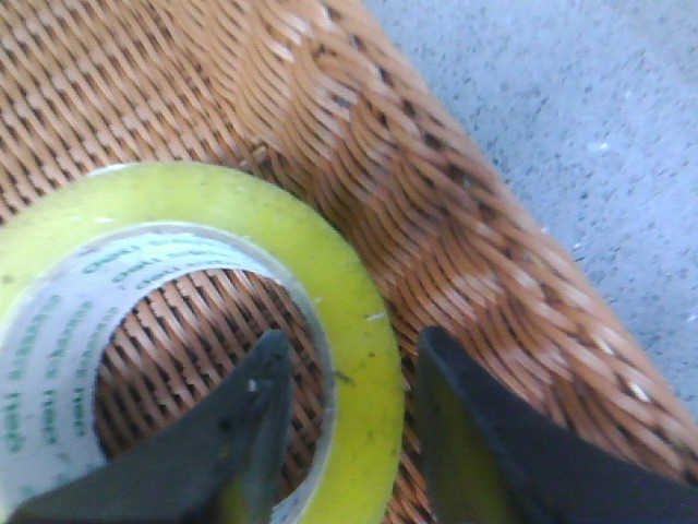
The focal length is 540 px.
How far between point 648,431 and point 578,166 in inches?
4.21

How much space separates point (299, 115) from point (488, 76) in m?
0.082

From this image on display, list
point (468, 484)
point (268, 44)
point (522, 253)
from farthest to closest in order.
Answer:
1. point (268, 44)
2. point (522, 253)
3. point (468, 484)

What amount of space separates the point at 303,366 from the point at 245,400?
0.092 m

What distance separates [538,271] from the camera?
0.396 feet

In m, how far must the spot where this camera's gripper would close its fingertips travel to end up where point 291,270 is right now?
0.030

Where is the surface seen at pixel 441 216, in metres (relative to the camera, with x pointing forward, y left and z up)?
(0.134, -0.023, 0.006)

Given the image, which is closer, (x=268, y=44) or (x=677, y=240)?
(x=268, y=44)

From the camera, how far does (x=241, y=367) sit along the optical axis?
9.1 cm

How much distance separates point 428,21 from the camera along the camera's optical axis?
20.8 cm

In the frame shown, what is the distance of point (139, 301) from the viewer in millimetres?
176

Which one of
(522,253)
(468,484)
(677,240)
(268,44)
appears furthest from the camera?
(677,240)

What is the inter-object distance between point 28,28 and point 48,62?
17 mm

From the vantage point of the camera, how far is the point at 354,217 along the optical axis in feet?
0.527

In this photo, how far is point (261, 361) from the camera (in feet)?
0.310

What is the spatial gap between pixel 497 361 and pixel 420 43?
0.415 ft

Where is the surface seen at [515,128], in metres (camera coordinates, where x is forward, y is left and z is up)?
(0.198, -0.061, 0.041)

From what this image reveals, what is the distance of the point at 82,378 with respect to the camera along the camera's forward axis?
15.7 centimetres

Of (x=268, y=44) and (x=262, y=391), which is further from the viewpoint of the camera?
(x=268, y=44)

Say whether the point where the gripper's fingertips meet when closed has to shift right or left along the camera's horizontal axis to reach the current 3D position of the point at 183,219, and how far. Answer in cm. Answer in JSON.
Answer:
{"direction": "left", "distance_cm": 3.9}

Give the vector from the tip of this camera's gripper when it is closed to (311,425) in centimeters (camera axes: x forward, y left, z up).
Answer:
(5.3, 1.2, -2.5)

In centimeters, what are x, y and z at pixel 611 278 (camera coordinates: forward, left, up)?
(18.5, -8.9, -1.3)

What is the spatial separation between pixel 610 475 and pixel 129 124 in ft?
0.598

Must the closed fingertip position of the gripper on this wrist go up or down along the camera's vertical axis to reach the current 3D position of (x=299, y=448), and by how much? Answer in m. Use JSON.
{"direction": "down", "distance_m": 0.031}

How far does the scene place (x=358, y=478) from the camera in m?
0.114

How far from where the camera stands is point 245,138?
0.187 metres

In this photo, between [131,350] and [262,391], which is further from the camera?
[131,350]
